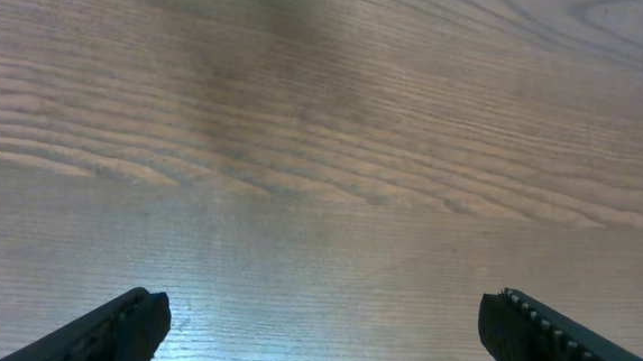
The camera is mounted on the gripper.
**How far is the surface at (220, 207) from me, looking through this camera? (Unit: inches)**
Close to 11.8 in.

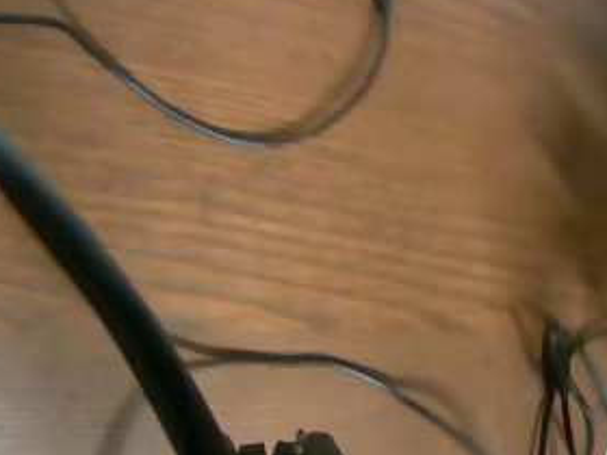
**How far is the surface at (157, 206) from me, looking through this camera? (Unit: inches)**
Close to 14.7 in.

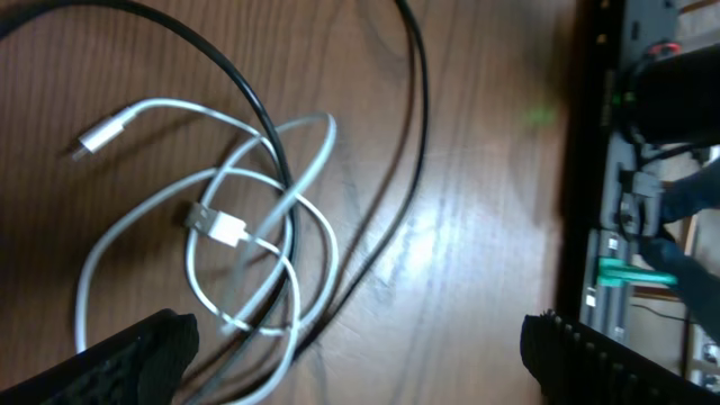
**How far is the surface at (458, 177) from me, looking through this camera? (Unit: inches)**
Close to 9.8 in.

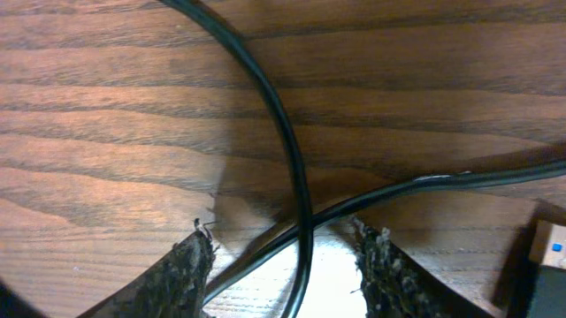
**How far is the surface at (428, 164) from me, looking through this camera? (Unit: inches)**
Close to 3.5 in.

